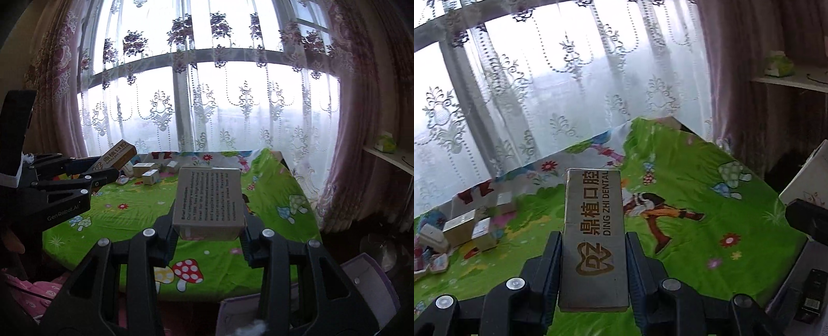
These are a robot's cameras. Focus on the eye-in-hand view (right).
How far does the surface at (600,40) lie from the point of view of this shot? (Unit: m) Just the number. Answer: 0.725
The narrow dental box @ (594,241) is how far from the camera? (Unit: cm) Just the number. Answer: 10.9
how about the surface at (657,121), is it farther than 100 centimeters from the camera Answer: no
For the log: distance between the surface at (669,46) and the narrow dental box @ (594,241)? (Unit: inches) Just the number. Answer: 38.0
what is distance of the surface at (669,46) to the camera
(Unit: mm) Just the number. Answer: 888
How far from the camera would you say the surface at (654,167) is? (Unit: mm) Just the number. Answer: 532
